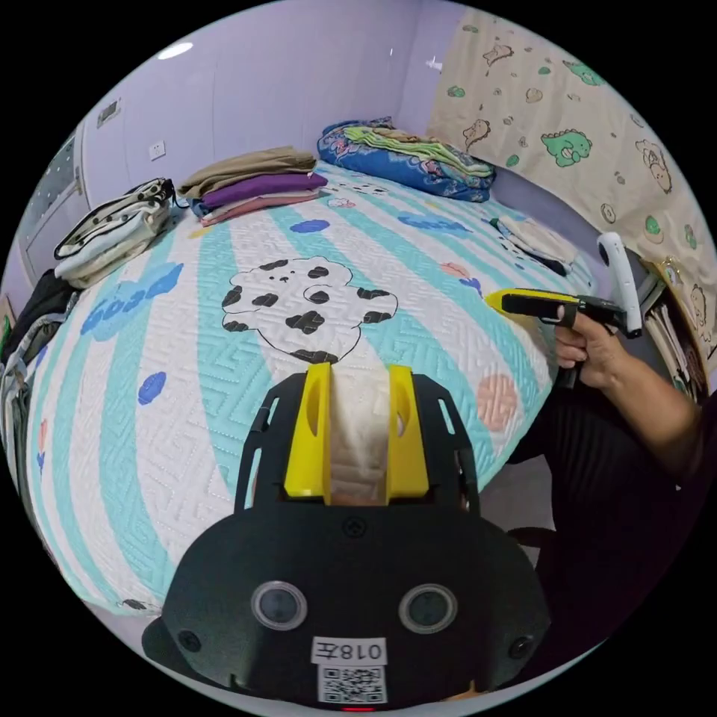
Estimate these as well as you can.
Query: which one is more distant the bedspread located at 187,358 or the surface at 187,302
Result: surface at 187,302
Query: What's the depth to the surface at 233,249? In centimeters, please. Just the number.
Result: 32.9
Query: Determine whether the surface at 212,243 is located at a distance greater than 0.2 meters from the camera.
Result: yes
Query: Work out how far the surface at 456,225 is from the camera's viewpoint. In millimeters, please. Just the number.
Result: 565
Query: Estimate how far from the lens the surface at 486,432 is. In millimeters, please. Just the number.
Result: 208
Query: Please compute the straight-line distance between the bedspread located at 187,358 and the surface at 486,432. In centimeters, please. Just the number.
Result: 35.1
